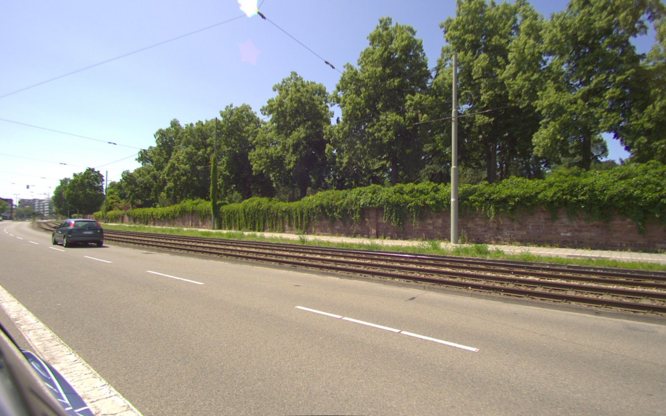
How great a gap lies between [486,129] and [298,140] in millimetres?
16049

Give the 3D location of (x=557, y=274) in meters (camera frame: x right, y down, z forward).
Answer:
(6.02, 1.71, 9.06)

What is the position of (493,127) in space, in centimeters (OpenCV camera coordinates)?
(1229, -578, 2576)

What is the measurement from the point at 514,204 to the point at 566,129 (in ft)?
13.4

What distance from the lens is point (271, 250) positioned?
1472cm

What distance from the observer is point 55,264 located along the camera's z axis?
9.69 m

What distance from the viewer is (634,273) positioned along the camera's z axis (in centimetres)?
944

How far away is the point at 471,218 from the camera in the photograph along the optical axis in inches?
730

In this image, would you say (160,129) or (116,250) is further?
(160,129)

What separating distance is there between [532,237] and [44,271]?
18617 mm

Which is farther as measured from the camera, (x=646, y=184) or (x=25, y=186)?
(x=25, y=186)

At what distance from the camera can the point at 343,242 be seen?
17.4 meters

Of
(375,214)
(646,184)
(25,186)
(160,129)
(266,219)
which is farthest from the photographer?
(160,129)

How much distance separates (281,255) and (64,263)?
630 cm

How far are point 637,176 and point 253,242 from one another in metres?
17.1

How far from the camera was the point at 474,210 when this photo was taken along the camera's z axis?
60.3ft

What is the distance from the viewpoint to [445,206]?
19392 mm

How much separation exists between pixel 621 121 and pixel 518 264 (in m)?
10.6

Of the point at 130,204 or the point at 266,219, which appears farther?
the point at 130,204

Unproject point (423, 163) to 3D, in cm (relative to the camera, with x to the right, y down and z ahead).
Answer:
(640, -280, 2319)

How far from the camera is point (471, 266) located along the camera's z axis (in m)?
10.5

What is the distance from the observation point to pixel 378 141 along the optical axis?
2331 centimetres

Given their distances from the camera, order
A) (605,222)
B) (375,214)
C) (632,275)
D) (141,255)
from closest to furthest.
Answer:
(632,275), (141,255), (605,222), (375,214)
